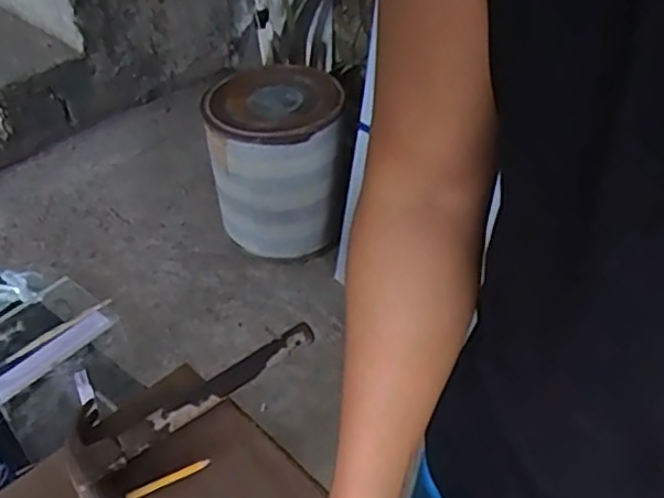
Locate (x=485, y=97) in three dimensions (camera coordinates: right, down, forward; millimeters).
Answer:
(82, -81, 356)

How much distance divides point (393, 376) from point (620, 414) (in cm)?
14.6

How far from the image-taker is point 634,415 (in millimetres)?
337

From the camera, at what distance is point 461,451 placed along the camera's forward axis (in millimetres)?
527

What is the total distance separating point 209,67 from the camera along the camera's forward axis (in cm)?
283.6

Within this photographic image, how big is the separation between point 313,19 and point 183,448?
6.317ft

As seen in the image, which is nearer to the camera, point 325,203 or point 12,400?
point 12,400

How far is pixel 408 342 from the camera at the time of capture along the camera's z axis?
1.442ft

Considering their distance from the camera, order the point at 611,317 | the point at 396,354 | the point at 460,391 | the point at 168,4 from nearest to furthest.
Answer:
the point at 611,317 < the point at 396,354 < the point at 460,391 < the point at 168,4

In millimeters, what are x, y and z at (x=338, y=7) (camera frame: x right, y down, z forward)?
(21, -840, 2277)

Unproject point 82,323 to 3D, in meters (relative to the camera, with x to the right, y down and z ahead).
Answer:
(-0.292, 0.087, 0.765)

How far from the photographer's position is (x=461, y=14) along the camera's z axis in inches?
11.94

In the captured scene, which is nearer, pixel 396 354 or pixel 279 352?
pixel 396 354

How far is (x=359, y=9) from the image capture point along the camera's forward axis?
219.3 cm

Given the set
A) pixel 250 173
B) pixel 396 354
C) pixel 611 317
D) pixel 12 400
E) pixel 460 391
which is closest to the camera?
pixel 611 317

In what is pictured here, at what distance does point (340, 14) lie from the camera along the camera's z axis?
2273mm

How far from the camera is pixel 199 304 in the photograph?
1841 millimetres

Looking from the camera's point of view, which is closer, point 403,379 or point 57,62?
point 403,379

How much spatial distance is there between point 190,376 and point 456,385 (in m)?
0.371

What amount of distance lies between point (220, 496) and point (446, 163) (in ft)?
1.374

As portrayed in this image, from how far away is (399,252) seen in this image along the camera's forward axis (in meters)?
0.420

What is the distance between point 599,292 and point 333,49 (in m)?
2.138

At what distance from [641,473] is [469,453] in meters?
0.177
